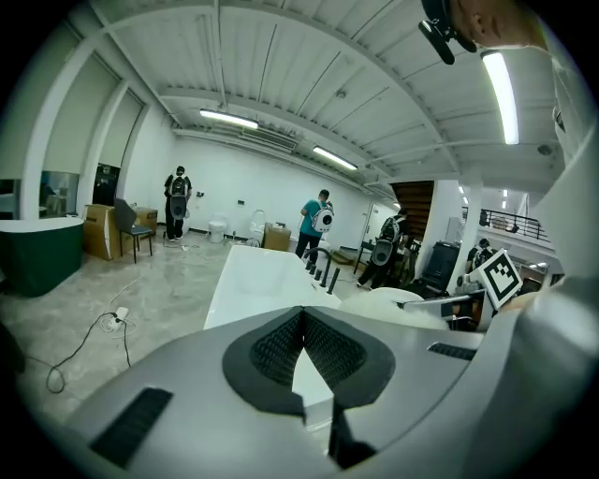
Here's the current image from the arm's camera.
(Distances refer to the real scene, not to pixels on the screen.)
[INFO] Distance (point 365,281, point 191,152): 17 feet.
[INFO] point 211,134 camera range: 8 feet.
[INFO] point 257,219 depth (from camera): 12 feet.
